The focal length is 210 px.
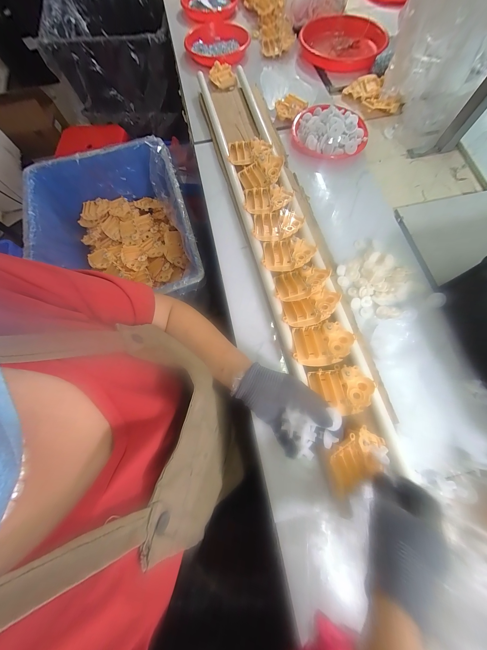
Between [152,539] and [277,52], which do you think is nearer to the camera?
[152,539]

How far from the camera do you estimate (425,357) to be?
0.374m

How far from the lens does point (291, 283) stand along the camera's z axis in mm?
402

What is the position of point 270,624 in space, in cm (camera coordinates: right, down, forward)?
(5.1, 57.4, 40.4)

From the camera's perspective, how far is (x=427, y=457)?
13.18 inches

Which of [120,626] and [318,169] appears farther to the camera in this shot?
[318,169]

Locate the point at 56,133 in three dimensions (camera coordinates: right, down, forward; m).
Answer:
(-1.554, -1.592, 1.753)

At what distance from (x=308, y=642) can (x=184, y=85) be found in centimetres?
124.9

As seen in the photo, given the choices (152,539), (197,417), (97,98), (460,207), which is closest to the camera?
(152,539)

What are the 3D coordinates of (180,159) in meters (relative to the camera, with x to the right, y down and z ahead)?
(-0.279, -0.733, 0.936)

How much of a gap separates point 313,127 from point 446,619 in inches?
34.47

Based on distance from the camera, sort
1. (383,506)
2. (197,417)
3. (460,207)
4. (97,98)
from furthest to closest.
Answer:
1. (97,98)
2. (460,207)
3. (383,506)
4. (197,417)

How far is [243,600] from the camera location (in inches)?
17.55

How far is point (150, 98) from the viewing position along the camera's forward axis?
1.055 metres

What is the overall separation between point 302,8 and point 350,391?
128.1 cm

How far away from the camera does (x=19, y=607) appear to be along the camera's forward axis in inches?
3.92

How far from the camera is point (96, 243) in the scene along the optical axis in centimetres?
76.9

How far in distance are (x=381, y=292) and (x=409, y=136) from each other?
44.8cm

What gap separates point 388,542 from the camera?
8.47 inches

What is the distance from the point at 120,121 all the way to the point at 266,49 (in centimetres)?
84.2

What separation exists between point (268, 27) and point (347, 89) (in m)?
0.467

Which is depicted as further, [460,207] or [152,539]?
[460,207]

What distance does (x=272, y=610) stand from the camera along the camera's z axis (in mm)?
422
